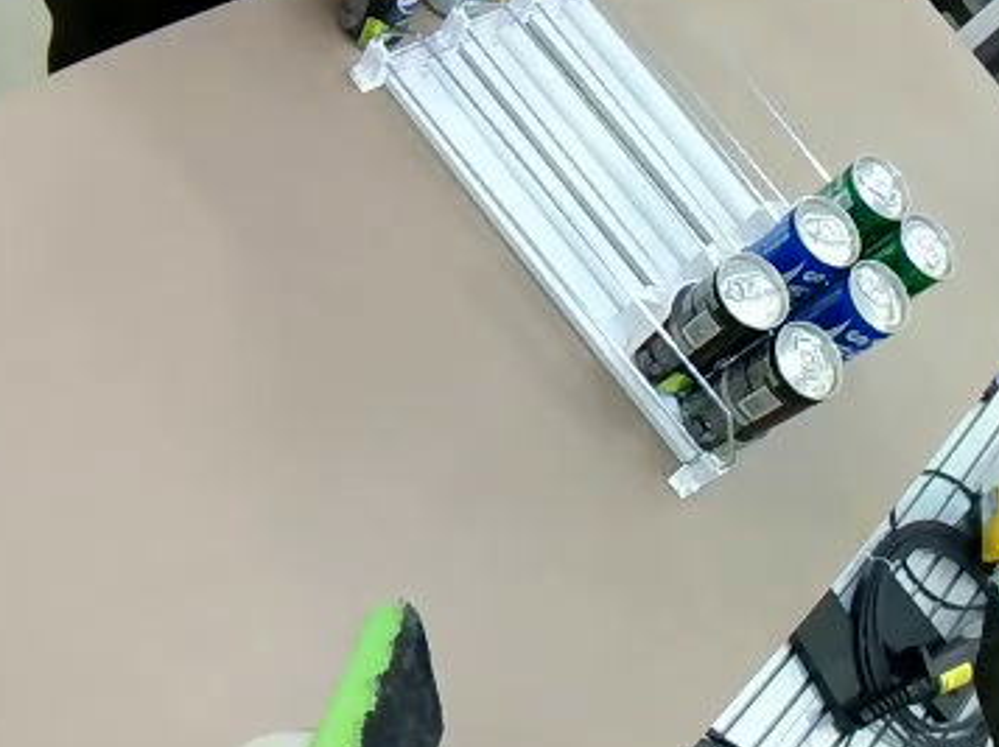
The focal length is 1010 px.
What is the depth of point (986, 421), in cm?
107.7
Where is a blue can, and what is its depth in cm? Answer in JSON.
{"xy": [866, 309], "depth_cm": 63.2}
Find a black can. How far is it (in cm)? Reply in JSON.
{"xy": [790, 373], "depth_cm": 60.2}
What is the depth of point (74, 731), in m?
0.444
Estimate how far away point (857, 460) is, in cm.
77.0
